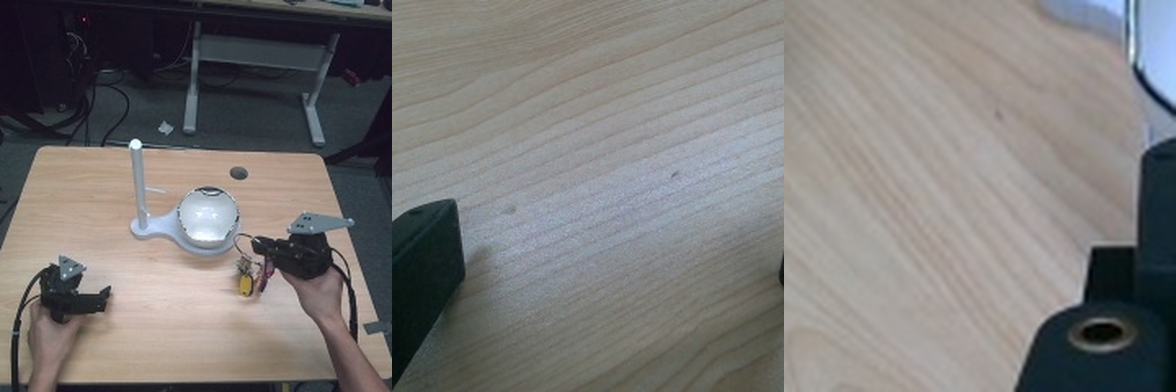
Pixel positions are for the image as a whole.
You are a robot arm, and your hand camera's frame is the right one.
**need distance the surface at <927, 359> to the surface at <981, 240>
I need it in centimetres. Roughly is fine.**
5

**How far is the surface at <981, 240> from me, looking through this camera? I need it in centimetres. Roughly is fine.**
31

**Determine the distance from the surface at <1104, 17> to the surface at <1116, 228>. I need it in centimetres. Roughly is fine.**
11

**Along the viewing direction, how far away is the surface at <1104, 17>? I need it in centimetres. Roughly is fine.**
35

